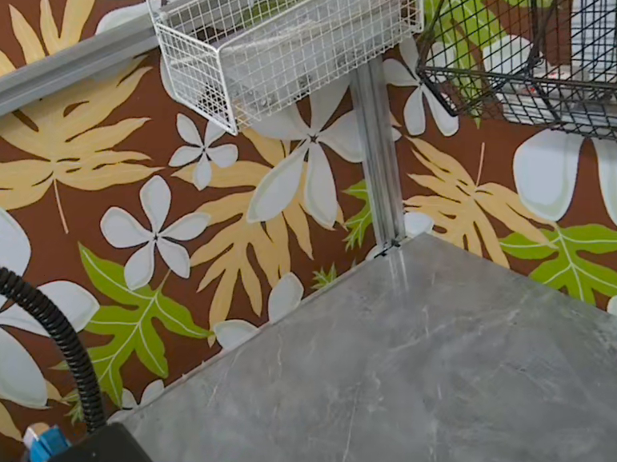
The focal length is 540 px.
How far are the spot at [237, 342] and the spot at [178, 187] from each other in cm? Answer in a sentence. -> Measured in 3D, the distance from the spot at [237, 342] to the spot at [178, 187] is 26.3 centimetres.
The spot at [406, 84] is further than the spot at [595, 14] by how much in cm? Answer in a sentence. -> Relative to the spot at [595, 14], the spot at [406, 84] is further back by 25.9 centimetres.
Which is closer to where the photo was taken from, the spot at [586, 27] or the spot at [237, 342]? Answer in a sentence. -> Depth-wise, of the spot at [586, 27] and the spot at [237, 342], the nearer is the spot at [586, 27].
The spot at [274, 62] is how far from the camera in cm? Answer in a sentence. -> The spot at [274, 62] sits 56.7 centimetres from the camera.
